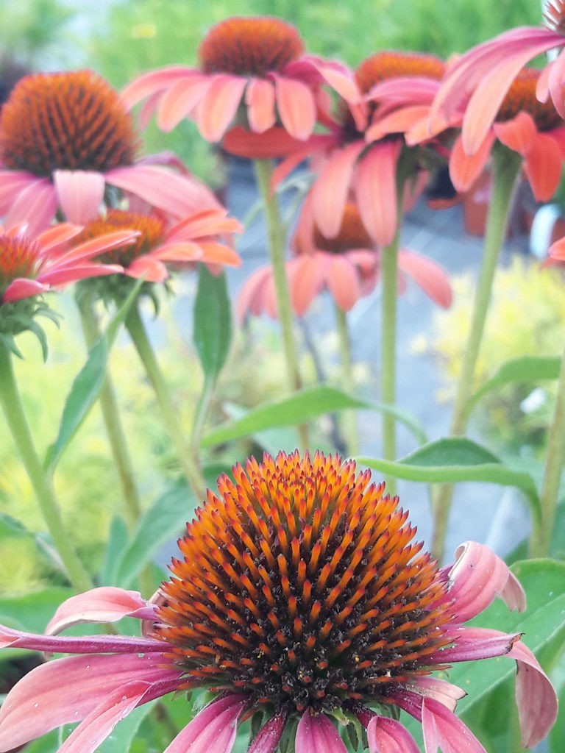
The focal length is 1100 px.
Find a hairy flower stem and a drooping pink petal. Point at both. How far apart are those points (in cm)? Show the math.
Hairy flower stem: pixel (480, 310), depth ≈ 35.2 cm
Drooping pink petal: pixel (164, 188), depth ≈ 35.9 cm
Gap in the image plane ≈ 10.9 cm
Depth gap = 35.9 - 35.2 = 0.7 cm
Straight-line distance = √(gap in the image plane² + depth gap²) = √(10.9² + 0.7²) = 10.9 cm
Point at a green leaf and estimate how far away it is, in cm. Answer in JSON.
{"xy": [302, 413], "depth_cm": 33.9}
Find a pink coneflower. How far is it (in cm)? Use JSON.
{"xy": [244, 82], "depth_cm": 36.8}
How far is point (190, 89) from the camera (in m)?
0.370
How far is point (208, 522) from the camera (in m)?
0.261
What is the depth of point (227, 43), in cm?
38.6
